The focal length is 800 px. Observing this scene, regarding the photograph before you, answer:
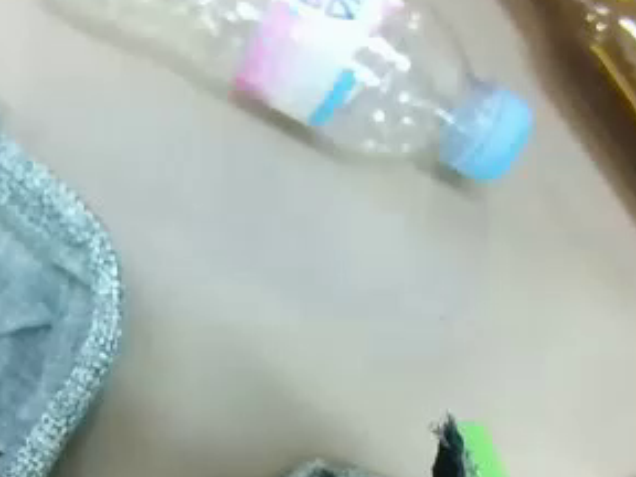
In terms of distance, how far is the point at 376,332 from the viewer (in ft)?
0.925

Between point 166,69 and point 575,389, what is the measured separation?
196mm

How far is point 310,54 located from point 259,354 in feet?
0.329

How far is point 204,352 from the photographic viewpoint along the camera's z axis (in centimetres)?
26.3

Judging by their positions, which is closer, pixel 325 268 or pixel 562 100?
pixel 325 268

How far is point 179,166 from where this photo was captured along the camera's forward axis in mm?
269

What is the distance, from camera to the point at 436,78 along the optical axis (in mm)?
258

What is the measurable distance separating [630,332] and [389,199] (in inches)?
4.67

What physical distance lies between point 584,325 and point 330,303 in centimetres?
10.7

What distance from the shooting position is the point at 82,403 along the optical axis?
157mm

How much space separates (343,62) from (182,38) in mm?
60

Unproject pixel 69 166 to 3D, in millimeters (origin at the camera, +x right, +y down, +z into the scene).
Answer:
(-82, -24, 257)

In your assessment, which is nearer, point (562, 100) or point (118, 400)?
point (118, 400)

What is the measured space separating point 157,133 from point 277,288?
0.218ft

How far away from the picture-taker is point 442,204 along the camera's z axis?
29.6 cm

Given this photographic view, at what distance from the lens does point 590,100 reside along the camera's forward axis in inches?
12.72

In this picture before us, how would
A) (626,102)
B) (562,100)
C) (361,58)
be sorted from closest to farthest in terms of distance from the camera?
(361,58), (626,102), (562,100)

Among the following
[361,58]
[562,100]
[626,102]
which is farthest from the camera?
[562,100]

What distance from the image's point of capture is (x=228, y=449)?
0.856 feet

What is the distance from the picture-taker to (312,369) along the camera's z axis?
0.273m

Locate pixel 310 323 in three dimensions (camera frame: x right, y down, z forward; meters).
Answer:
(-0.002, 0.029, 0.275)

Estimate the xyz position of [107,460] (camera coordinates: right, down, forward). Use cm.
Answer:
(-6.7, 7.2, 24.8)
